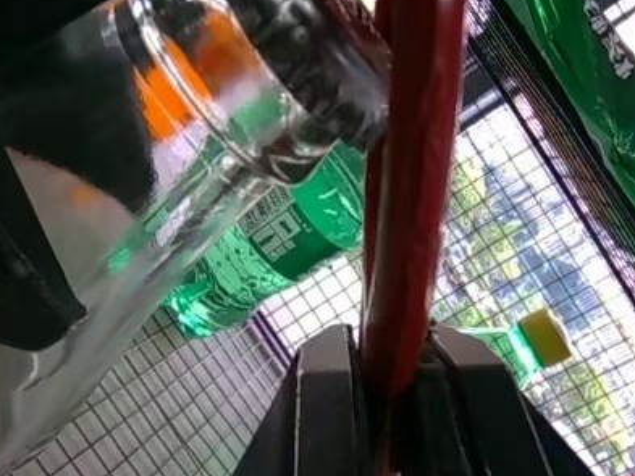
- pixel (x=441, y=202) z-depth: 0.07 m
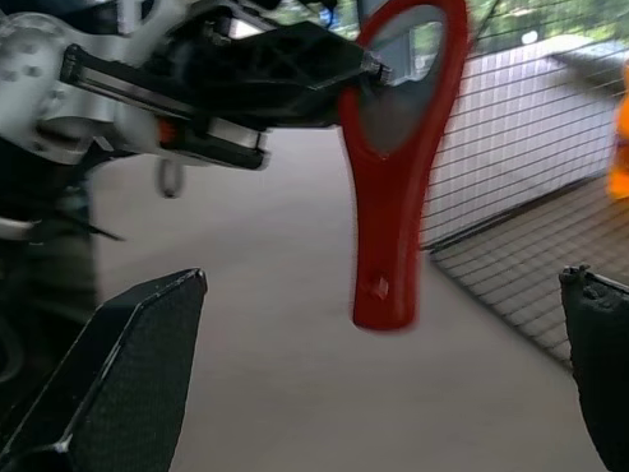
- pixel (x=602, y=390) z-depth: 0.08 m
